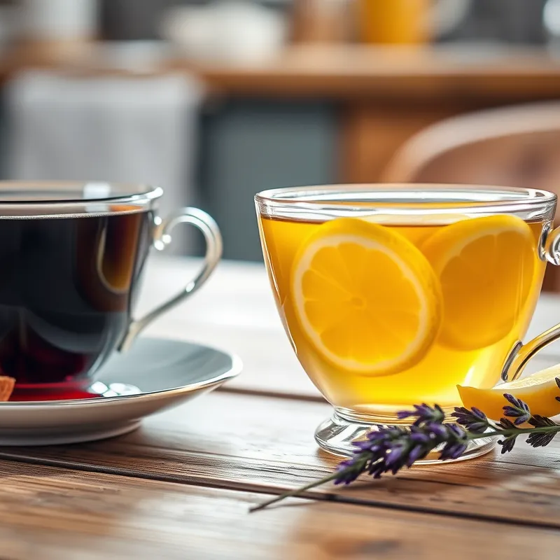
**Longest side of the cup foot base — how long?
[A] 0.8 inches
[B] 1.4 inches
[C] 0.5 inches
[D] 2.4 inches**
D

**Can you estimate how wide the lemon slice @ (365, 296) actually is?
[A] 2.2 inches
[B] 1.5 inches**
A

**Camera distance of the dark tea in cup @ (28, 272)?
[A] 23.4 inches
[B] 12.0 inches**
A

